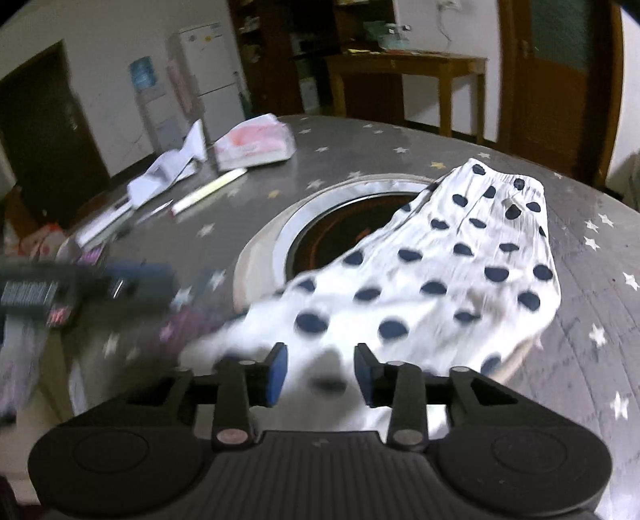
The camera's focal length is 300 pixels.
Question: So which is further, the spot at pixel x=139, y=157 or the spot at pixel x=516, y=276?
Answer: the spot at pixel x=139, y=157

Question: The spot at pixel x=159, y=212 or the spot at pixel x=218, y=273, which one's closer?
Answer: the spot at pixel x=218, y=273

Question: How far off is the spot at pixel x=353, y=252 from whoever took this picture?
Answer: about 27.3 centimetres

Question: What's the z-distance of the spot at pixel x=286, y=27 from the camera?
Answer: about 265.7 centimetres

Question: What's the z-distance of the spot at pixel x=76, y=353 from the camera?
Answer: about 23.8 centimetres

